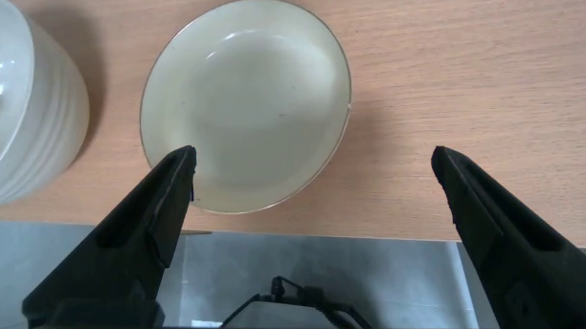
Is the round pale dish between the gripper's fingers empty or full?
Empty

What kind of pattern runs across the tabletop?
Fine wood grain

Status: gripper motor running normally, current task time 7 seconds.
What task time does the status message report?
The reported task time is 7 seconds.

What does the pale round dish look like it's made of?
It looks like it's made of glazed ceramic.

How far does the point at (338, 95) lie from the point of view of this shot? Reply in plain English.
From the lens, the point at (338, 95) is about 200 mm away.

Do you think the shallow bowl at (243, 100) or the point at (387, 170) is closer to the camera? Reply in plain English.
Comparing the shallow bowl at (243, 100) and the point at (387, 170), the smaller distance from the camera belongs to the point at (387, 170).

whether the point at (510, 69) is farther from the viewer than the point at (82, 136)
Nope

